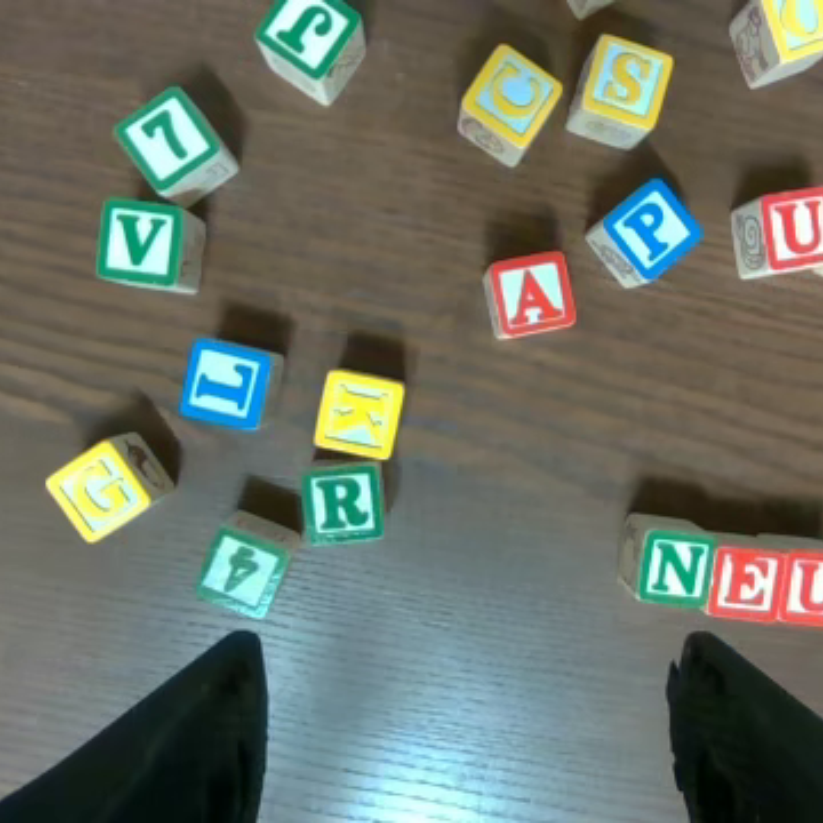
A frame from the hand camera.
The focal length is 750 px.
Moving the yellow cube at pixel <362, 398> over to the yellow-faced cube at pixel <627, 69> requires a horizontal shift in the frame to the right.
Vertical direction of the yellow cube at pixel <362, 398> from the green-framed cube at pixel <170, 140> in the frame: down
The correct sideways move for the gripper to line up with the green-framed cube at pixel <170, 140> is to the left.
